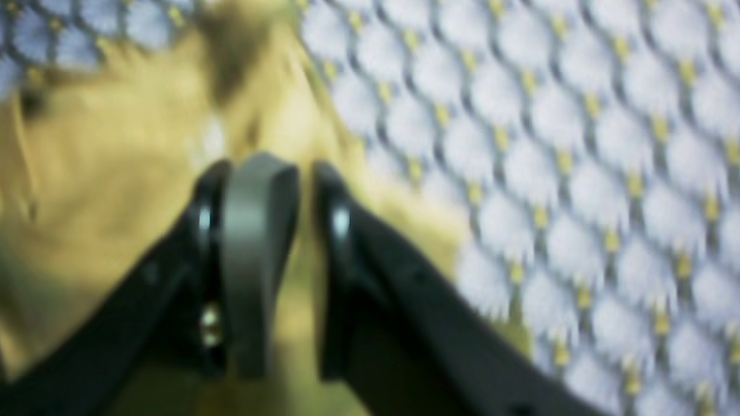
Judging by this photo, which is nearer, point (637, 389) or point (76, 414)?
point (76, 414)

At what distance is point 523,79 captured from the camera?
0.795 feet

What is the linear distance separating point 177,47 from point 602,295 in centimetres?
21.7

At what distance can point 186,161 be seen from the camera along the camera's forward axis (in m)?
0.218

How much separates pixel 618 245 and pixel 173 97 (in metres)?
0.202

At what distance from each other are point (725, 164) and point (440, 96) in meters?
0.118

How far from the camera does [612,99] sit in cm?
24.2

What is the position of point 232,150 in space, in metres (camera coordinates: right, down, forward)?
(-0.062, -0.026, 0.228)

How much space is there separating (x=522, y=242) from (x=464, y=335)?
16.9cm

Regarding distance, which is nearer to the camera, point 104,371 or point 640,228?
point 104,371

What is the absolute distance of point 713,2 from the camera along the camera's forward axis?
25.0 centimetres

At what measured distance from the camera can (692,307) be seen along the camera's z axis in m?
0.231

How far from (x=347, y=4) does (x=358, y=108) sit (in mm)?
49

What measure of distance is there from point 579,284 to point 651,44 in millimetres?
108

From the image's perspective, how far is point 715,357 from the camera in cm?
22.8

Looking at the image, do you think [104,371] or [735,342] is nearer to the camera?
[104,371]

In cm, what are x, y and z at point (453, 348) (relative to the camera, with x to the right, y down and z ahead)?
(1.0, 1.8, 6.7)

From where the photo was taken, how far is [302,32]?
0.241 m

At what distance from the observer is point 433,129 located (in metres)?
0.238

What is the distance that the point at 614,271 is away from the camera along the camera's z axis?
23.2 centimetres

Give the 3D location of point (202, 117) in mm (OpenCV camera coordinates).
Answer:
(-77, -41, 231)
